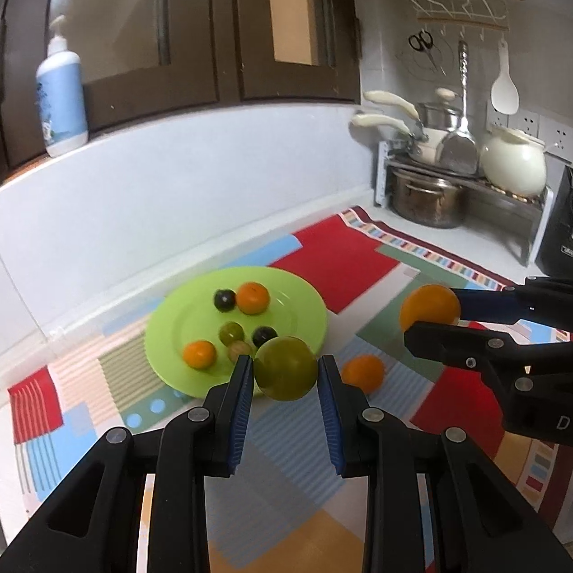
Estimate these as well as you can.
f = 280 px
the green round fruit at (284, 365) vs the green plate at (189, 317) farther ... the green plate
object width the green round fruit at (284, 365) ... 3 centimeters
